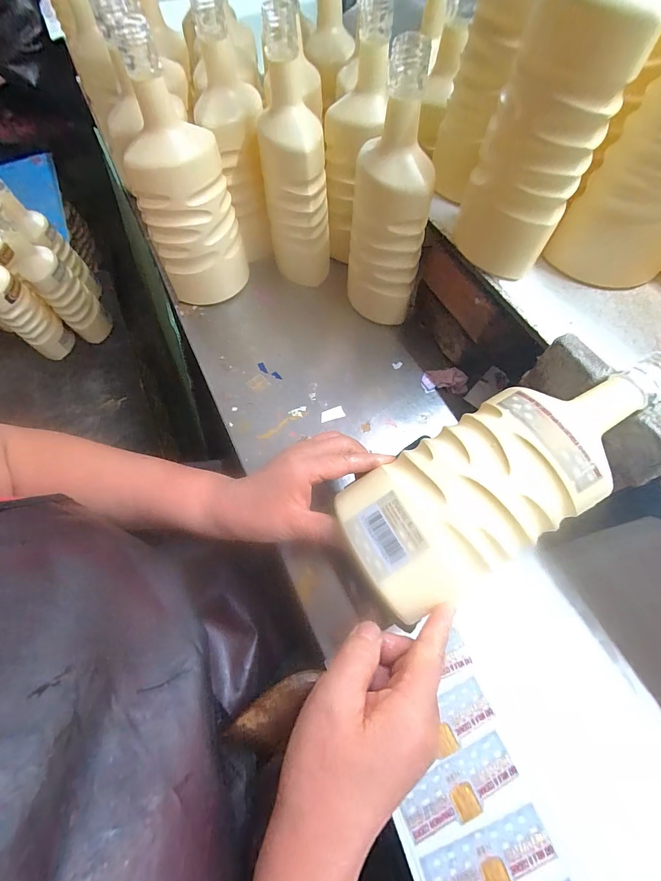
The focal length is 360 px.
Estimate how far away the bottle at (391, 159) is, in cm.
39.5
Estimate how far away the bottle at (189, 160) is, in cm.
41.9
